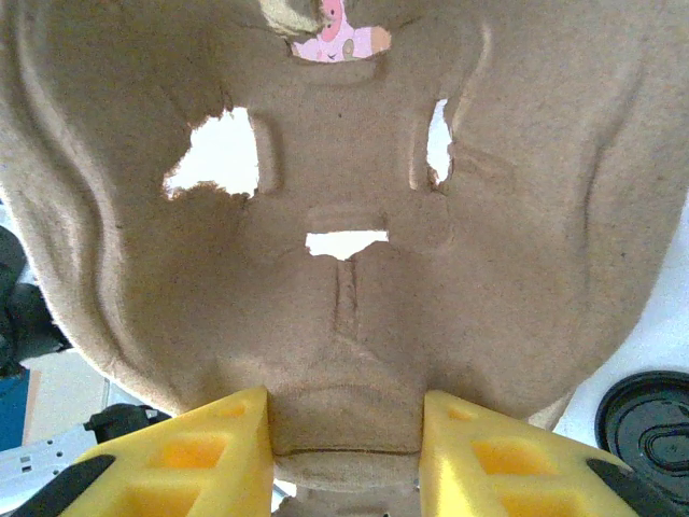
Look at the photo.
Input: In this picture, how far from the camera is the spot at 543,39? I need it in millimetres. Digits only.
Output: 66
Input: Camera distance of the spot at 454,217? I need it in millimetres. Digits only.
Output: 90
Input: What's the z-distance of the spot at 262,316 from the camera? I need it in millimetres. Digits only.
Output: 92
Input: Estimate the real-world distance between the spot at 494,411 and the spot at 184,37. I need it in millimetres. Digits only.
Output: 91
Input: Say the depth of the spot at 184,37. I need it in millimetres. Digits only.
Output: 77
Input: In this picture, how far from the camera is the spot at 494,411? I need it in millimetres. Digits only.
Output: 80
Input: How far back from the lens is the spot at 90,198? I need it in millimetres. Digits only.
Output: 70
